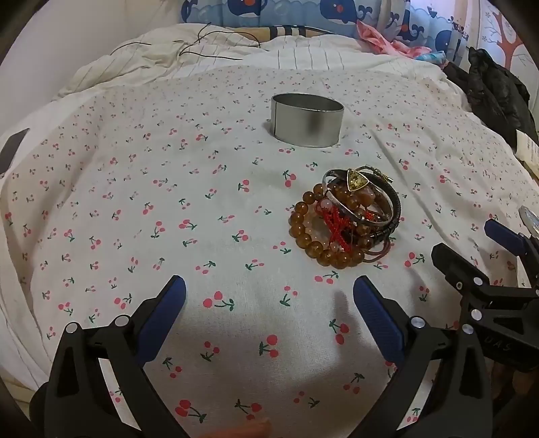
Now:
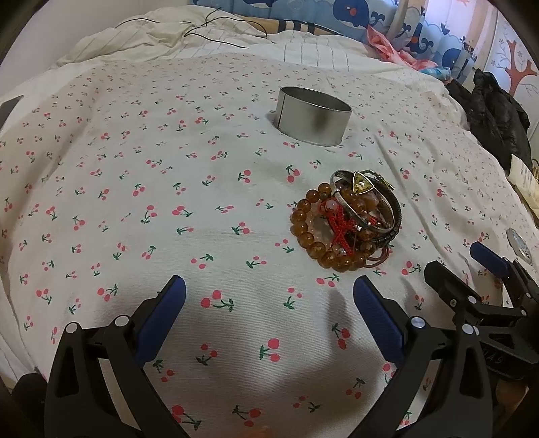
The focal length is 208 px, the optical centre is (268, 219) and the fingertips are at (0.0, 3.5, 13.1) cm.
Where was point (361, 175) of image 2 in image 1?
[355, 172]
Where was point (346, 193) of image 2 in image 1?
[340, 191]
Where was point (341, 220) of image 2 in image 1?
[336, 218]
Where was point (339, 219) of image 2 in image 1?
[334, 217]
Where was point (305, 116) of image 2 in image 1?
[298, 121]
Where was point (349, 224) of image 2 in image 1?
[344, 222]
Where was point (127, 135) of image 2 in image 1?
[134, 158]
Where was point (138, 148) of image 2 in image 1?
[145, 170]
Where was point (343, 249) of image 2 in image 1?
[340, 246]
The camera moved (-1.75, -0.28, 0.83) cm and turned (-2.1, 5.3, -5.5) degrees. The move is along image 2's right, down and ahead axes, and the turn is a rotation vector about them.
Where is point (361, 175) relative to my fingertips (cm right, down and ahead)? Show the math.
Same point in image 1: (355, 172)
Lens distortion: small
Without the rotation = (355, 172) rotated by (2.1, -5.3, 5.5) degrees = (338, 173)
Disparity in x = 338 − 361 = -23 px
Pixels from centre = 338 − 268 = 70 px
Depth = (focal length × move right − pixels from centre × move ahead) ÷ disparity = (208 × (-1.75) − 70 × 0.83) ÷ (-23) = (-364 − 58.1) ÷ (-23) = -422.1 ÷ (-23) = 18.4 cm
Right of the camera ≈ 9.0 cm
Down from the camera ≈ -4.3 cm
From the fingertips = (right, down, depth) − fingertips = (9.0, -4.3, 18.4) − (0.0, 3.5, 13.1) = (9.0, -7.8, 5.3) cm
Between the fingers? no
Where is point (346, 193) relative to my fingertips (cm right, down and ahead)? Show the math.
Same point in image 1: (340, 191)
Lens distortion: small
Without the rotation = (340, 191) rotated by (2.1, -5.3, 5.5) degrees = (322, 190)
Disparity in x = 322 − 346 = -24 px
Pixels from centre = 322 − 268 = 54 px
Depth = (focal length × move right − pixels from centre × move ahead) ÷ disparity = (208 × (-1.75) − 54 × 0.83) ÷ (-24) = (-364 − 44.82) ÷ (-24) = -408.82 ÷ (-24) = 17.0 cm
Right of the camera ≈ 6.8 cm
Down from the camera ≈ -2.3 cm
From the fingertips = (right, down, depth) − fingertips = (6.8, -2.3, 17.0) − (0.0, 3.5, 13.1) = (6.8, -5.8, 3.9) cm
Between the fingers? no
